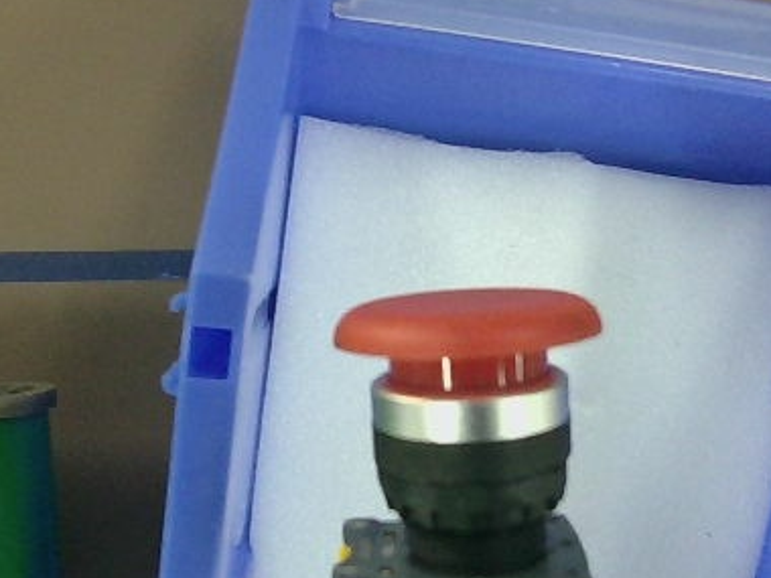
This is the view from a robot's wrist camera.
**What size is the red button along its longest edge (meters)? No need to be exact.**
0.03

